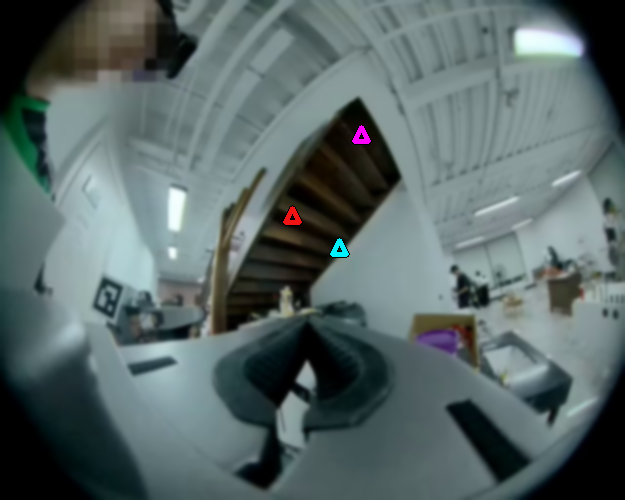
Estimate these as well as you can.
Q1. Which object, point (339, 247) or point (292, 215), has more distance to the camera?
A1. Point (339, 247)

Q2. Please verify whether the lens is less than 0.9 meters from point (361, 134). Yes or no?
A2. No

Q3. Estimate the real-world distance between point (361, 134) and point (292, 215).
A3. 1.03 meters

